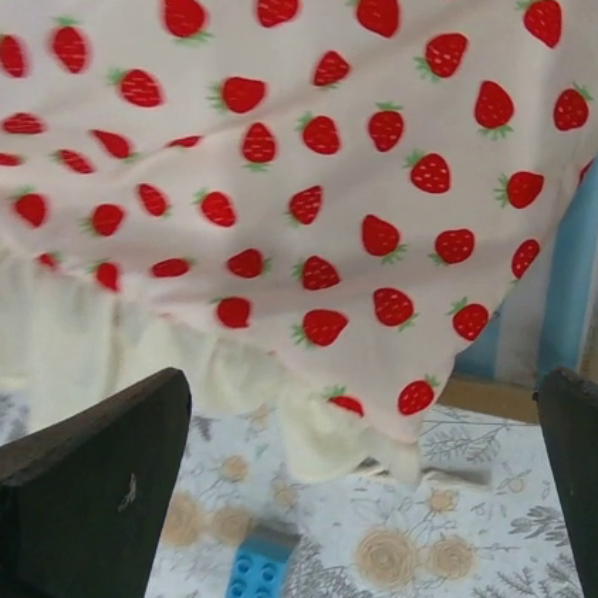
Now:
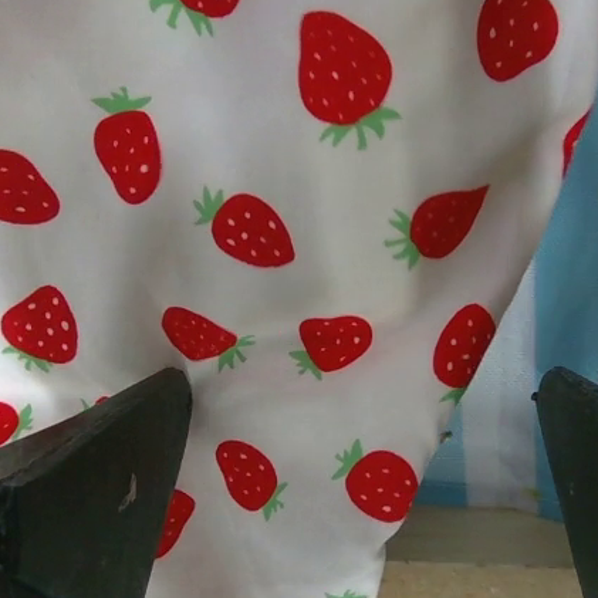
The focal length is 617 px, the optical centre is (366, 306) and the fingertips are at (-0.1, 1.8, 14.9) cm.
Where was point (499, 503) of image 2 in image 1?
[513, 380]
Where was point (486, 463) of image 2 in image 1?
[507, 356]
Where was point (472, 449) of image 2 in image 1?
[500, 345]
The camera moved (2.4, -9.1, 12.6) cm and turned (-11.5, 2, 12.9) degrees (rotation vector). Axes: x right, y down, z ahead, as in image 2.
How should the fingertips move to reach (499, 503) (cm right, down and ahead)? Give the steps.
Match in image 1: (513, 380)
Lens distortion: small
With the camera's turn undone = (513, 380) rotated by (11.5, -2, -12.9) degrees = (490, 225)
Disparity in y = 225 - 503 = -278 px
Pixels from centre = 225 - 306 = -81 px
Depth = (focal length · move down - pixels from centre · move ahead) / disparity = (617 · (-9.1) - (-81) · 12.6) / (-278) = (-5614.7 - (-1020.6)) / (-278) = -4594.1 / (-278) = 16.5 cm
Right of the camera = (x - centre x) · depth / focal length = (499 - 366) · 16.5 / 617 = 3.6 cm
Down from the camera = (y - centre y) · depth / focal length = (503 - 306) · 16.5 / 617 = 5.3 cm
From the fingertips = (right, down, depth) - fingertips = (3.6, 5.3, 16.5) - (-0.1, 1.8, 14.9) = (3.7, 3.5, 1.6) cm
Would the fingertips close on that exact spot? no
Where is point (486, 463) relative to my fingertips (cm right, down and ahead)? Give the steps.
Match in image 1: (507, 356)
Lens distortion: small
With the camera's turn undone = (507, 356) rotated by (11.5, -2, -12.9) degrees = (479, 202)
Disparity in y = 202 - 463 = -261 px
Pixels from centre = 202 - 306 = -104 px
Depth = (focal length · move down - pixels from centre · move ahead) / disparity = (617 · (-9.1) - (-104) · 12.6) / (-261) = (-5614.7 - (-1310.4)) / (-261) = -4304.3 / (-261) = 16.5 cm
Right of the camera = (x - centre x) · depth / focal length = (486 - 366) · 16.5 / 617 = 3.2 cm
Down from the camera = (y - centre y) · depth / focal length = (463 - 306) · 16.5 / 617 = 4.2 cm
From the fingertips = (right, down, depth) - fingertips = (3.2, 4.2, 16.5) - (-0.1, 1.8, 14.9) = (3.3, 2.4, 1.6) cm
Would the fingertips close on that exact spot? no
